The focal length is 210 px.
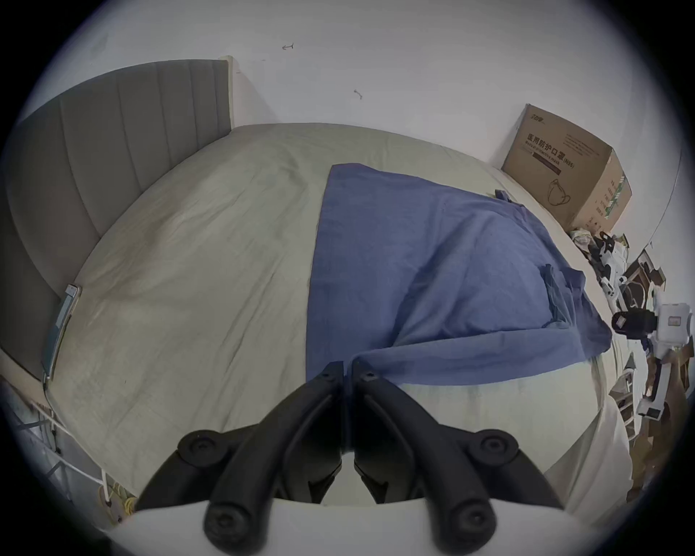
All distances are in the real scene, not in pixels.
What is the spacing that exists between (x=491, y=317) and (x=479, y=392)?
0.09 metres

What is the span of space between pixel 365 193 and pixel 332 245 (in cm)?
15.1

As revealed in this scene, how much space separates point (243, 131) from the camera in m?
0.63

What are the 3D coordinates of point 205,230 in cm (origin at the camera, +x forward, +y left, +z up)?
(23.8, 19.8, 6.8)

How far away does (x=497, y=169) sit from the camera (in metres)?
0.86

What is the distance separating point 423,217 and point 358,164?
216 millimetres

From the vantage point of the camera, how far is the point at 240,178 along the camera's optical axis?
0.33 meters

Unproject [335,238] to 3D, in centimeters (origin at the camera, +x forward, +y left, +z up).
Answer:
(24.9, 1.5, 5.0)

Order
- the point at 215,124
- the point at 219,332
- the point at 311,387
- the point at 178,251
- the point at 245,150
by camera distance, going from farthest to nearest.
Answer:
the point at 215,124
the point at 245,150
the point at 178,251
the point at 219,332
the point at 311,387

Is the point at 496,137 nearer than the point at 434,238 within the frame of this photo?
No

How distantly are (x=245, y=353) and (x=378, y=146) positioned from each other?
26.43 inches

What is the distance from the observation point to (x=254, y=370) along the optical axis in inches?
5.74

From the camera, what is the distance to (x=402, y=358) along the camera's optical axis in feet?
0.50

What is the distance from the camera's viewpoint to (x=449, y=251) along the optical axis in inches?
10.10

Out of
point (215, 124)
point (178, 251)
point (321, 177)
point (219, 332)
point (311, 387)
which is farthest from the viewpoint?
point (215, 124)

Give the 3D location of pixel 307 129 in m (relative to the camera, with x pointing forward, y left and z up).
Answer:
(0.654, 0.158, 0.582)

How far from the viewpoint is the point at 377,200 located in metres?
0.32

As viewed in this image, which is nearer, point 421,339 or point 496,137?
point 421,339

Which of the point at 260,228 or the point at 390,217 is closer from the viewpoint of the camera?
the point at 260,228

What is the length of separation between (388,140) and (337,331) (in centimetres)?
76.1

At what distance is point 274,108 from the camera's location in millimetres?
691

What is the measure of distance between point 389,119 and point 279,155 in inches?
26.48

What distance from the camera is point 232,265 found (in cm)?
20.7
